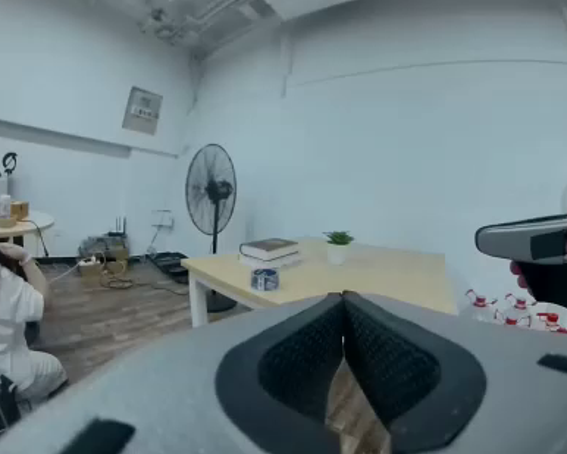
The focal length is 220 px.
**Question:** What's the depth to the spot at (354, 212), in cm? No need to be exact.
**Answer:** The camera is 160 cm from the spot at (354, 212).

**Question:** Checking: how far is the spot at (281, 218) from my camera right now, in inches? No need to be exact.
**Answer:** About 80 in.

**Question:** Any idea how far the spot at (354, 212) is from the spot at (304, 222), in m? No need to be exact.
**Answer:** My estimate is 0.45 m.

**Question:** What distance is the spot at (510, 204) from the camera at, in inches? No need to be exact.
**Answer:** About 37 in.

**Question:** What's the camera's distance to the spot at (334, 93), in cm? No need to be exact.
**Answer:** I'd estimate 160 cm.

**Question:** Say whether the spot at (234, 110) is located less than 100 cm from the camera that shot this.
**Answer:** No

